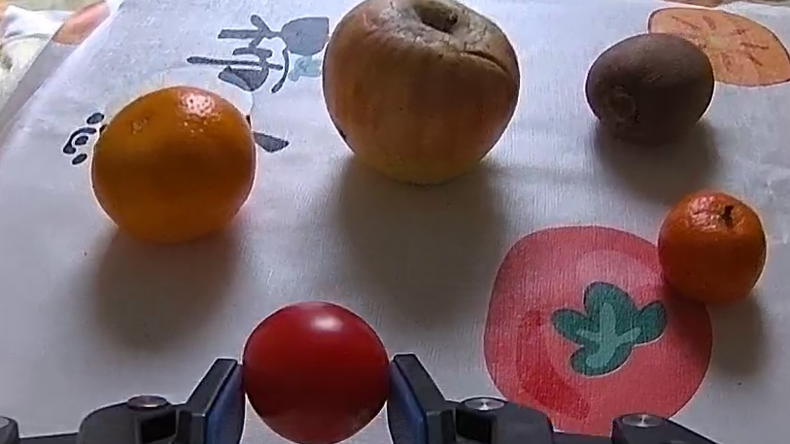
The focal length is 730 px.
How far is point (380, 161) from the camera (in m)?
0.258
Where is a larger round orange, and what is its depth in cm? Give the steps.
Pixel: (175, 163)
Edges: (90, 165), (257, 165)
Apparent size = 257 - 90 = 167 px
Actual size: about 5.9 cm
Depth = focal length * actual size / apparent size = 730 * 5.9 / 167 = 25.8 cm
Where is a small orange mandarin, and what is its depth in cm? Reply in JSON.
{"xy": [711, 246], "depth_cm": 20.9}
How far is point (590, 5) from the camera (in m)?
0.373
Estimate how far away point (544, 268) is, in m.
0.241
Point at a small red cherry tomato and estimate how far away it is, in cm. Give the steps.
Pixel: (316, 372)
Edges: (275, 312), (356, 433)
Apparent size = sqrt((356 - 275)^2 + (433 - 312)^2) = 146 px
Actual size: about 3.0 cm
Depth = focal length * actual size / apparent size = 730 * 3.0 / 146 = 15.0 cm
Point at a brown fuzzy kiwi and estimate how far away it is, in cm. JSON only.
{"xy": [648, 88], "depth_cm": 26.7}
